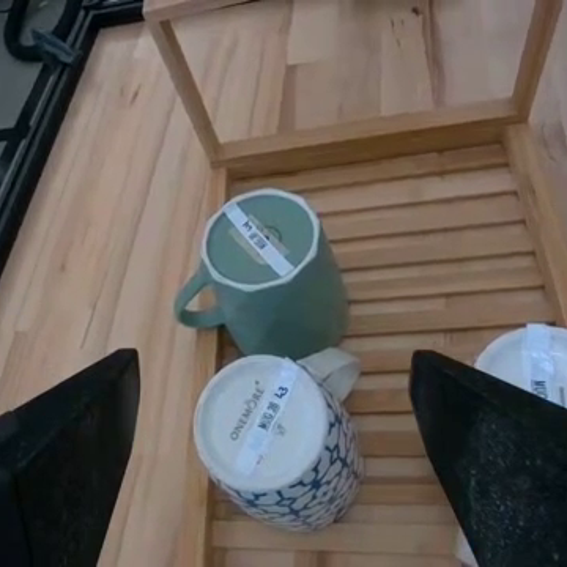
Operator: Fingertips to the blue-patterned mug at (273, 437): how far?
Robot: It's 13.9cm.
